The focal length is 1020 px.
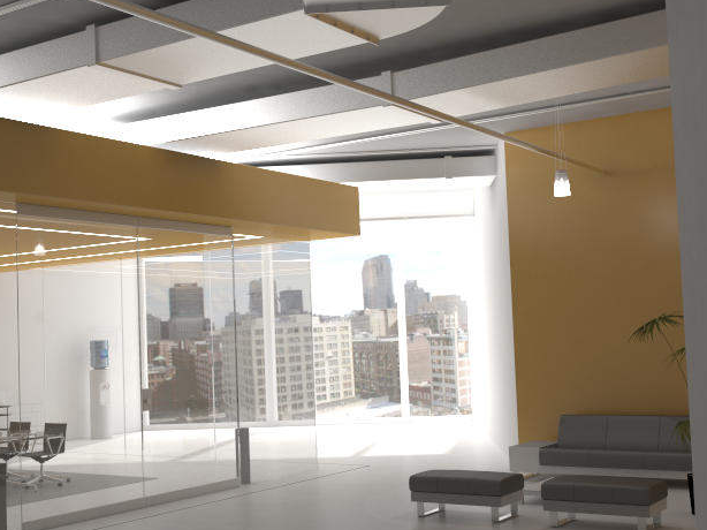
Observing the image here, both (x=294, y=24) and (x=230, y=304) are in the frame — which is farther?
(x=230, y=304)

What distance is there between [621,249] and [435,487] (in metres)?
4.52

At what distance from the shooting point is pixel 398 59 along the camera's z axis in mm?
10003

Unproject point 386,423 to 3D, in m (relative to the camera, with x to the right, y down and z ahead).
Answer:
(0.69, 3.36, 21.62)

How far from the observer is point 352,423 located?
71.0 ft

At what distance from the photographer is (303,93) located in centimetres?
1029

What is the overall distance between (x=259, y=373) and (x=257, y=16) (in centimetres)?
676

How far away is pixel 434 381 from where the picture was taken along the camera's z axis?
2168cm

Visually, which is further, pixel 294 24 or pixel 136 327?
pixel 136 327

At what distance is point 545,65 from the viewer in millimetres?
8919

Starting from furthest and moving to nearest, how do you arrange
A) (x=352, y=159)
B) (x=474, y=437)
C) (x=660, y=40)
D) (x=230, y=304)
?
1. (x=474, y=437)
2. (x=352, y=159)
3. (x=230, y=304)
4. (x=660, y=40)

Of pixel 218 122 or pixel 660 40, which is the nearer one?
pixel 660 40

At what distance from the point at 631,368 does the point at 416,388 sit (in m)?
9.23

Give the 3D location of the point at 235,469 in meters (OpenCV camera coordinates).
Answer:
(-1.48, 2.57, 12.75)

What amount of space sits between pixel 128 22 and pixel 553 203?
278 inches

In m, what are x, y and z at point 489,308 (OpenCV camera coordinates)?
(2.24, 0.71, 16.85)

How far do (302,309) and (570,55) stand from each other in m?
6.45

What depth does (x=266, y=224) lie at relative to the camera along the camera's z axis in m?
12.8

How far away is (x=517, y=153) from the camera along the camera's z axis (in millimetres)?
13756

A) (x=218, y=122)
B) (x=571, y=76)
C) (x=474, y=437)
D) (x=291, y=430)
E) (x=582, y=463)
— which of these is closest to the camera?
(x=571, y=76)

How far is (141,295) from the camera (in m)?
11.6

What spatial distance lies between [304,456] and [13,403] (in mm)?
5042

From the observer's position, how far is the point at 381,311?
2184 centimetres
